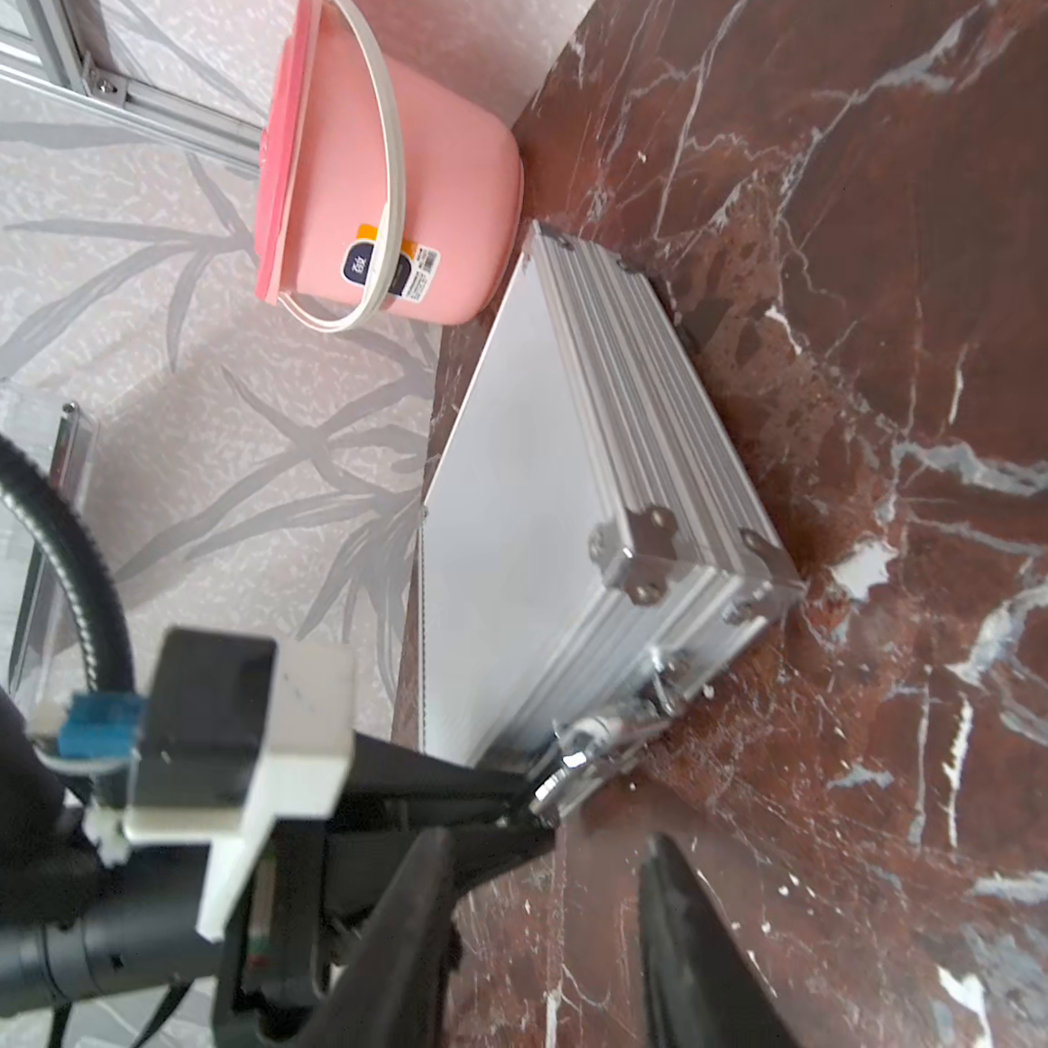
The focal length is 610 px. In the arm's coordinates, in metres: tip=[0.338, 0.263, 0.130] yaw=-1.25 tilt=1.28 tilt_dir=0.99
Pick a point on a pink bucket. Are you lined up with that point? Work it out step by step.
Pink bucket: at (391, 166)
Where the gripper would land if lowered vertically: (1003, 833)
Gap right in the image ≈ -0.229 m
Gap up in the image ≈ 0.377 m
Image right, in the arm's axes = (cos(yaw), sin(yaw)) = (cos(-1.25), sin(-1.25)) = (0.315, -0.949)
Image up, in the arm's axes = (-sin(yaw), cos(yaw)) = (0.949, 0.315)
Move = gap right × image right + gap up × image up = -0.229 × (0.315, -0.949) + 0.377 × (0.949, 0.315) = (0.286, 0.336) m
Goal = tip + move = (0.338, 0.263) + (0.286, 0.336) = (0.624, 0.599) m
Length of the move = √(0.286² + 0.336²) = 0.441 m
Lined up (within 0.02 m)? 0.441 ≥ 0.02, so no
